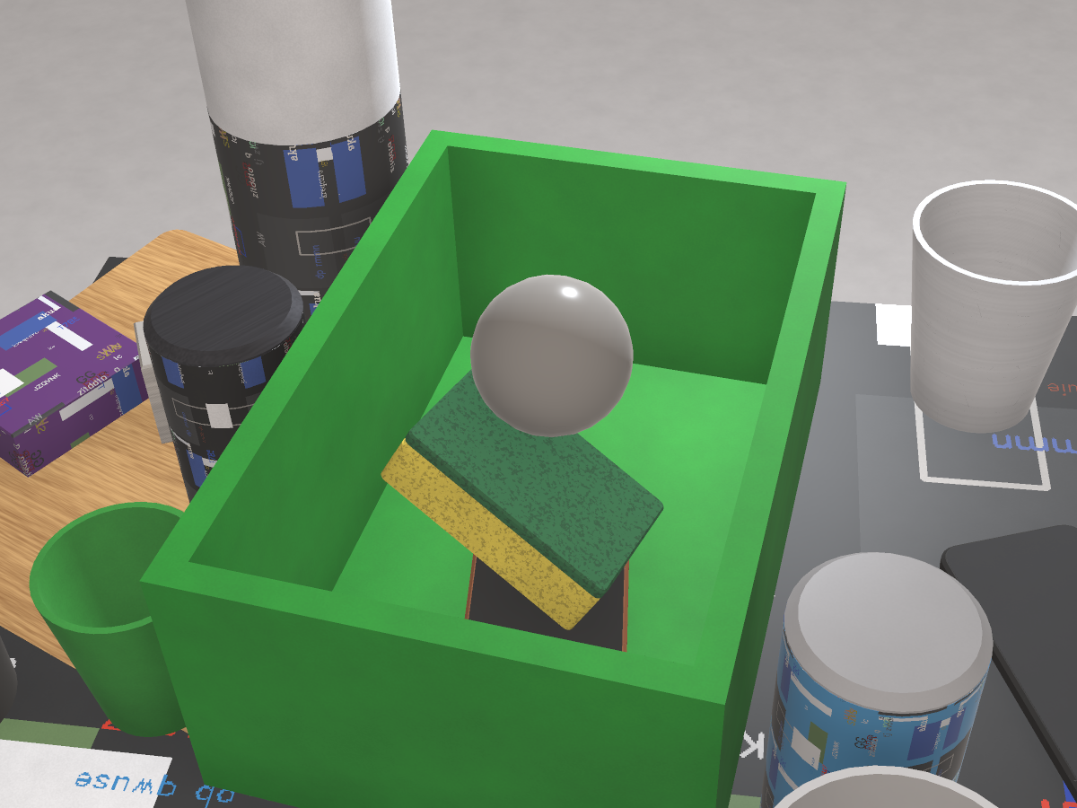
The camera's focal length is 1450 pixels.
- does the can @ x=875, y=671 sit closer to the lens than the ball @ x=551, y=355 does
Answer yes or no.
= Yes.
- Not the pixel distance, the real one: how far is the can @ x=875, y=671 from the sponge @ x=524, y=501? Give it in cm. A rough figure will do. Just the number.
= 18
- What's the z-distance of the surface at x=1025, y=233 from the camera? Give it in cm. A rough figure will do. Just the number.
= 70
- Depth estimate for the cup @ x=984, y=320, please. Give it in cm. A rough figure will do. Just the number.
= 65
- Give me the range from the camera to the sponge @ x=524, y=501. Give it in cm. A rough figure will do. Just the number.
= 58
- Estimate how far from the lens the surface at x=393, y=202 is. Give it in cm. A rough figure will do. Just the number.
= 66
